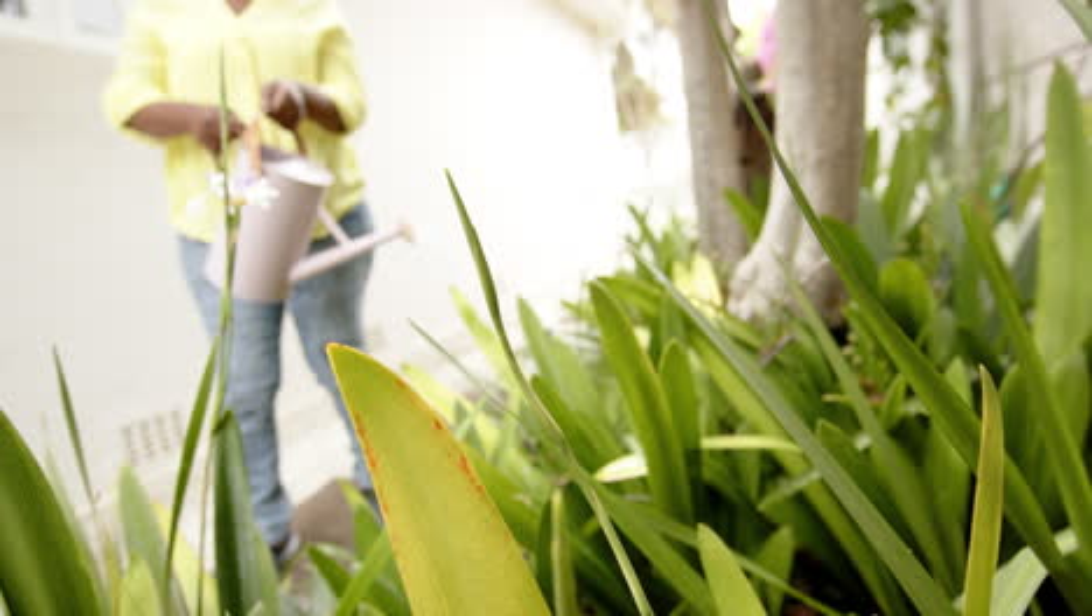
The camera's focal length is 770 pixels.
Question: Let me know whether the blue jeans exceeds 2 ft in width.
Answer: no

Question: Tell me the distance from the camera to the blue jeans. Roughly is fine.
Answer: ~6 ft

